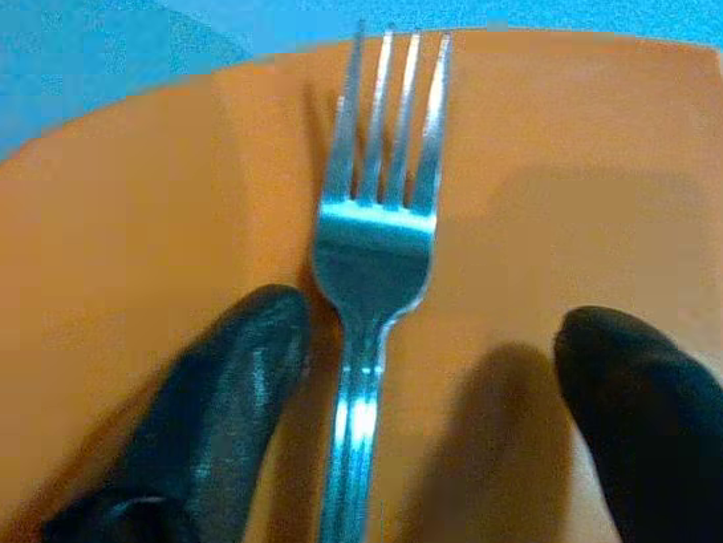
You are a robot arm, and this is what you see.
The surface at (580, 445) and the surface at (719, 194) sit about 0.065 m from each other.
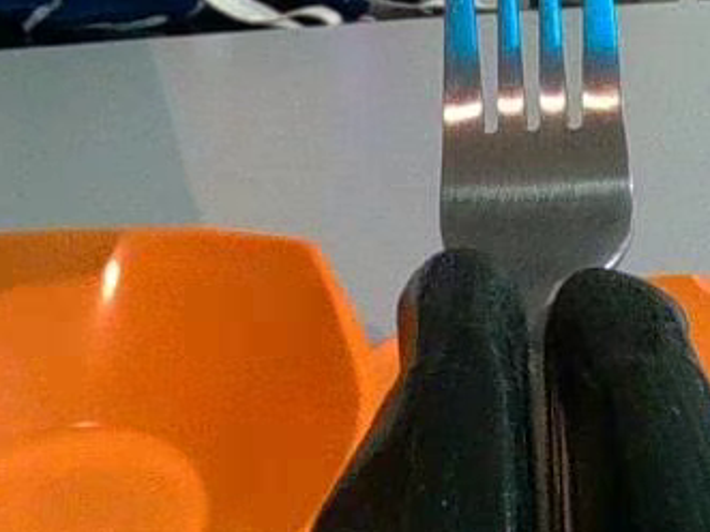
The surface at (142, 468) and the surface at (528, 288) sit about 0.191 m from each other.
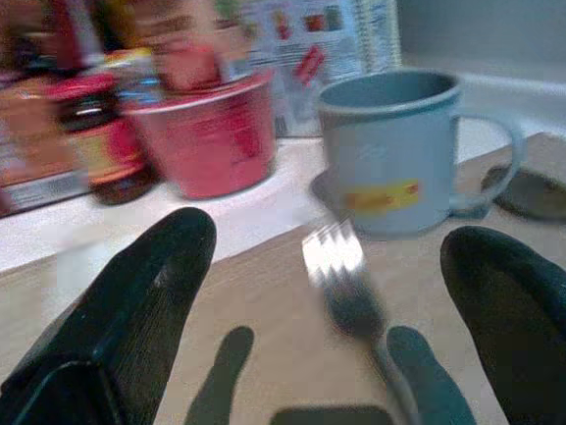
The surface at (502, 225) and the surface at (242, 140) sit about 0.197 m from each other.
